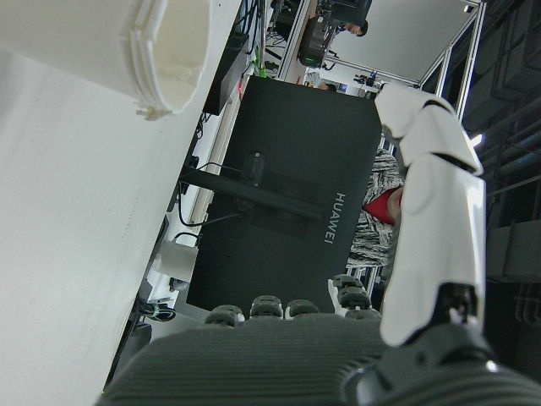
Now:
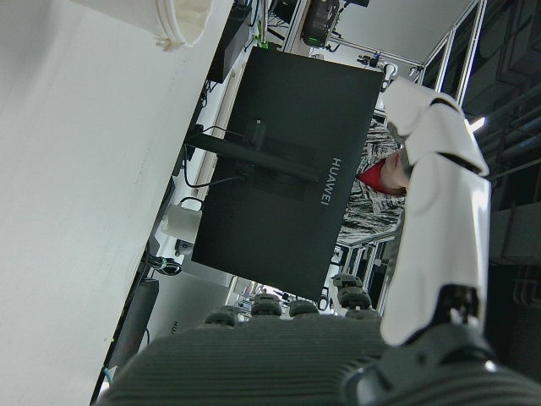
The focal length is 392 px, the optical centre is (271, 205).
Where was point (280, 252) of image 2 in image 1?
[281, 294]
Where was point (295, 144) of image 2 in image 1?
[296, 178]
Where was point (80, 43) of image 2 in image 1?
[51, 98]
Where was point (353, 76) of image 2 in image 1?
[356, 106]
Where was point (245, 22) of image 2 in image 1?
[242, 51]
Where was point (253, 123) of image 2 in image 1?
[251, 157]
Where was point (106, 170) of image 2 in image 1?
[86, 231]
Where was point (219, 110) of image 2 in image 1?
[215, 138]
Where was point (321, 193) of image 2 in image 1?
[325, 231]
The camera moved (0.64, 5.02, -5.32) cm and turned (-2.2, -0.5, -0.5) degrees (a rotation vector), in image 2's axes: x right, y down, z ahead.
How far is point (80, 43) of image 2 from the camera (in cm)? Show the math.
In image 1: (51, 98)
Lens distortion: small
Corrected for the turn = (51, 98) rotated by (2.2, 0.5, 0.5) degrees = (54, 80)
Shift in y = 80 − 43 = 37 px
Pixels from centre = 80 − 205 = -125 px
Depth = (focal length × move down − pixels from centre × move ahead) ÷ shift = (392 × 5.02 − (-125) × (-5.32)) ÷ 37 = (1967.84 − 665) ÷ 37 = 1302.84 ÷ 37 = 35.2 cm
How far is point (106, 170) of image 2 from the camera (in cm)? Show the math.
In image 1: (86, 231)
Lens distortion: small
Corrected for the turn = (86, 231) rotated by (2.2, 0.5, 0.5) degrees = (90, 214)
Shift in y = 214 − 170 = 44 px
Pixels from centre = 214 − 205 = 9 px
Depth = (focal length × move down − pixels from centre × move ahead) ÷ shift = (392 × 5.02 − 9 × (-5.32)) ÷ 44 = (1967.84 − (-47.88)) ÷ 44 = 2015.72 ÷ 44 = 45.8 cm
